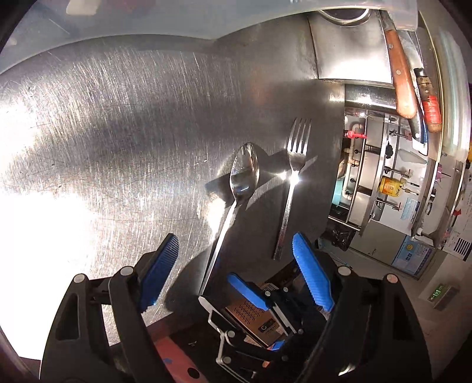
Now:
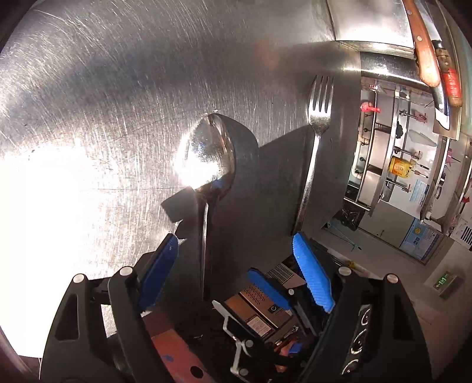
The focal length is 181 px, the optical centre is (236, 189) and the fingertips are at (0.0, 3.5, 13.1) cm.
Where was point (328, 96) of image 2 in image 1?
[305, 137]
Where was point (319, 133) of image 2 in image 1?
[296, 169]
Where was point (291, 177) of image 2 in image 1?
[272, 207]
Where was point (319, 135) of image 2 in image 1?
[297, 170]
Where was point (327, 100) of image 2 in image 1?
[303, 141]
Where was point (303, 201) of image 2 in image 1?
[282, 229]
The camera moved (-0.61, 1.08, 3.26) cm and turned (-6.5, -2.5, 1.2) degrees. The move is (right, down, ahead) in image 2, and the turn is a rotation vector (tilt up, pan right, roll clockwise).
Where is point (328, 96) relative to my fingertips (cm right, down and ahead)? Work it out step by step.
Same point in image 1: (305, 137)
Lens distortion: too large to triangulate
Depth by eye ≈ 15.0 cm
Right of the camera ≈ 9.4 cm
Down from the camera ≈ -9.5 cm
Offset = (right, down, depth) − fingertips = (9.4, -9.5, 15.0) − (0.0, 3.5, 13.1) = (9.4, -13.0, 1.9) cm
Between the fingers? no
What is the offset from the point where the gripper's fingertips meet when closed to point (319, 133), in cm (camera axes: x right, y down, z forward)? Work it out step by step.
Same point in image 1: (296, 169)
Lens distortion: too large to triangulate
Depth by eye ≈ 16.6 cm
Right of the camera ≈ 8.5 cm
Down from the camera ≈ -5.7 cm
Offset = (right, down, depth) − fingertips = (8.5, -5.7, 16.6) − (0.0, 3.5, 13.1) = (8.5, -9.2, 3.5) cm
Between the fingers? no
